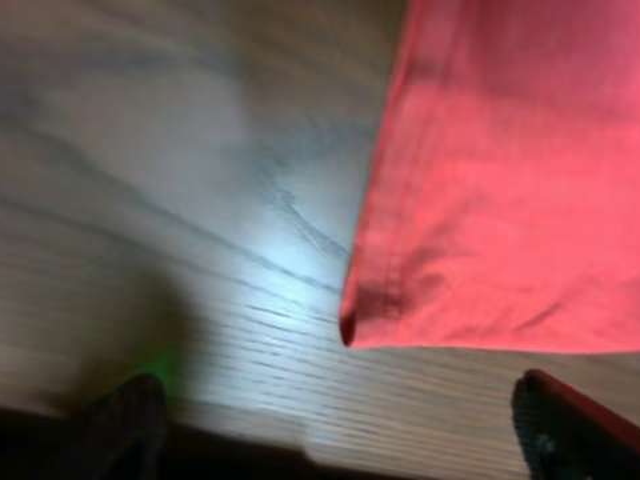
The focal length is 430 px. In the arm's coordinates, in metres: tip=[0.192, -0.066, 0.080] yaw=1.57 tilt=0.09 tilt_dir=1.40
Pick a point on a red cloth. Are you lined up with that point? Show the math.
Red cloth: pixel (560, 224)
Going straight down, the gripper lands at: (319, 221)
Offset right in the image ≈ 0.103 m
Offset up in the image ≈ -0.004 m
Image right, in the arm's axes = (cos(yaw), sin(yaw)) = (cos(1.57), sin(1.57)) = (0.001, 1.000)
Image up, in the arm's axes = (-sin(yaw), cos(yaw)) = (-1.000, 0.001)
Move = offset right × image right + offset up × image up = 0.103 × (0.001, 1.000) + (-0.004) × (-1.000, 0.001) = (0.004, 0.103) m
Target = tip + move = (0.192, -0.066) + (0.004, 0.103) = (0.196, 0.037) m
Distance to move = √(0.004² + 0.103²) = 0.103 m
Lined up (within 0.02 m)? 0.103 ≥ 0.02, so no
